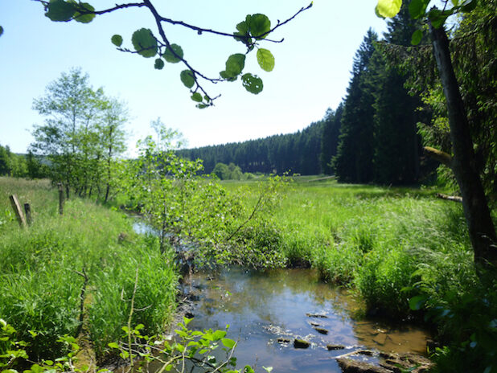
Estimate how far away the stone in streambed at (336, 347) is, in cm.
517.2
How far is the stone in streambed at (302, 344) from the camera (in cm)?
533.8
